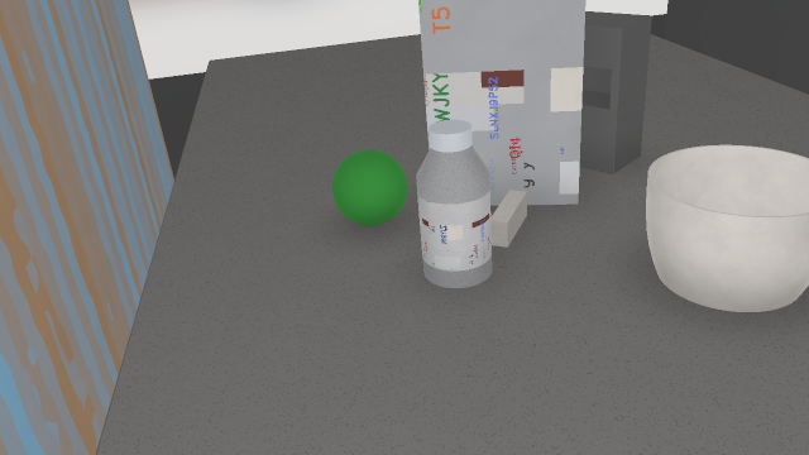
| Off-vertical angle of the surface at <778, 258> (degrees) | 4 |
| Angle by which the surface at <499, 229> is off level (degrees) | 90 |
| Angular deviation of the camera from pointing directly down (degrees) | 63 |
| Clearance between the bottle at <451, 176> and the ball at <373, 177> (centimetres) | 5.6 |
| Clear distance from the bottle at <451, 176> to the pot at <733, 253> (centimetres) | 10.8 |
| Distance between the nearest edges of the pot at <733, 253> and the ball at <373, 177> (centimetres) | 19.7 |
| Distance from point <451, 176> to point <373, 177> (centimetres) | 11.4 |
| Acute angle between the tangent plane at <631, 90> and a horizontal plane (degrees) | 90 |
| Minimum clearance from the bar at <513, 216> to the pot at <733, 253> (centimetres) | 10.5 |
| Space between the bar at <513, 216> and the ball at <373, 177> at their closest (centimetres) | 7.9 |
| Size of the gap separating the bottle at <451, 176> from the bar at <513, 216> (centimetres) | 1.9 |
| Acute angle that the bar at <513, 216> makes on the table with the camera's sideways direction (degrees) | 66 |
